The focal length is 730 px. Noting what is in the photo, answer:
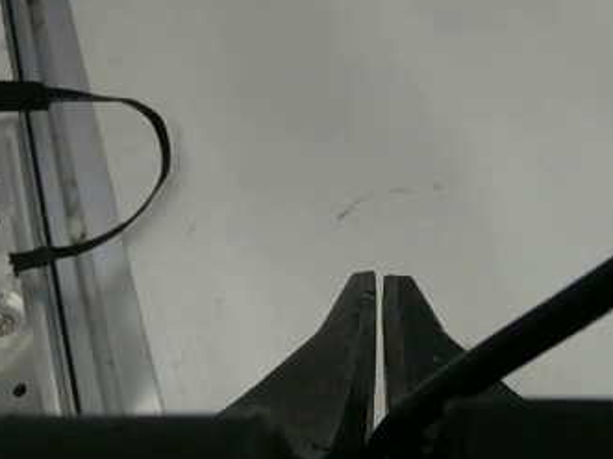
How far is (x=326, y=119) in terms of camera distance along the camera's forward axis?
424 mm

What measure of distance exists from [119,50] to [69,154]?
0.077m

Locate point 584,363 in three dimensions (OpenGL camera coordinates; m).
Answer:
(0.136, -0.066, -0.351)

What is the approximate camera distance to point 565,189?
1.292 feet

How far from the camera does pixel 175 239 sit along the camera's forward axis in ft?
1.303

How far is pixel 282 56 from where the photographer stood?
0.447m

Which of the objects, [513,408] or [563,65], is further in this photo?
[563,65]

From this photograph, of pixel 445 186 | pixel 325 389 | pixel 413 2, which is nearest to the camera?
pixel 325 389

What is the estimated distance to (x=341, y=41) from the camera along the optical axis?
0.449 meters

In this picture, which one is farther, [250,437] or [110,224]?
[110,224]

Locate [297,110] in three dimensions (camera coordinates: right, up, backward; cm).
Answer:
(-0.5, 7.1, -42.9)

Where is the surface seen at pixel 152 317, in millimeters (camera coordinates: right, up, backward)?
(-76, -43, -379)

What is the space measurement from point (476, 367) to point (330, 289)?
0.291m

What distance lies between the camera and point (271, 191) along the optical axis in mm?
406

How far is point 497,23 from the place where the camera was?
0.449m

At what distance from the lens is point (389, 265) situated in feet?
1.251

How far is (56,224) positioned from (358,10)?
0.732ft

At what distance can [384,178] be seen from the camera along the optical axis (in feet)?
1.327

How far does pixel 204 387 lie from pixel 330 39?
0.730 ft

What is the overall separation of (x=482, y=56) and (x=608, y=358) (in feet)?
0.642

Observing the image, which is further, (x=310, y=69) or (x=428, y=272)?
(x=310, y=69)

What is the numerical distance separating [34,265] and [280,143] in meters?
0.143

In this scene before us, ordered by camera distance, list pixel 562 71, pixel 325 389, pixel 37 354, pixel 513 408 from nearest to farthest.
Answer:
pixel 513 408 → pixel 325 389 → pixel 37 354 → pixel 562 71
